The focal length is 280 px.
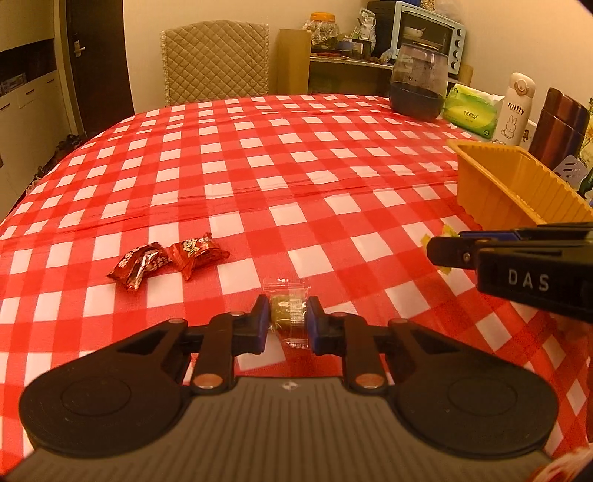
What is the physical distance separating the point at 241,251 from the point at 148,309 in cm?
8.3

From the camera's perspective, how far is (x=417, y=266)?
207 millimetres

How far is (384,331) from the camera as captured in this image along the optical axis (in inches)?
3.69

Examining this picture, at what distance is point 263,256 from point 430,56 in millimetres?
529

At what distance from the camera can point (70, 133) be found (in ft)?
6.97

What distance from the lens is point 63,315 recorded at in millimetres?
151

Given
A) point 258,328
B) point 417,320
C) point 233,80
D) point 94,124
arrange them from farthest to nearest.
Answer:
point 94,124 > point 233,80 > point 417,320 > point 258,328

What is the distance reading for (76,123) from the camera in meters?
2.12

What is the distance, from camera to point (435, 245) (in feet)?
0.52

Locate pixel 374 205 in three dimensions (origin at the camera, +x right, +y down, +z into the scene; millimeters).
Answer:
(85, -28, 263)

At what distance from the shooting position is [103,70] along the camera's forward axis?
1.96m

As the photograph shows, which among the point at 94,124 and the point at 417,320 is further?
the point at 94,124

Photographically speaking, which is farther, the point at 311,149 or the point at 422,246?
the point at 311,149

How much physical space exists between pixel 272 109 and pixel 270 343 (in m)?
0.43

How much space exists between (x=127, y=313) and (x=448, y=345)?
0.612 feet

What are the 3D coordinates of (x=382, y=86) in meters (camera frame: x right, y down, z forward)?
(0.507, -0.796, 1.285)

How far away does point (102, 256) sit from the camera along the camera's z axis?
0.20 metres
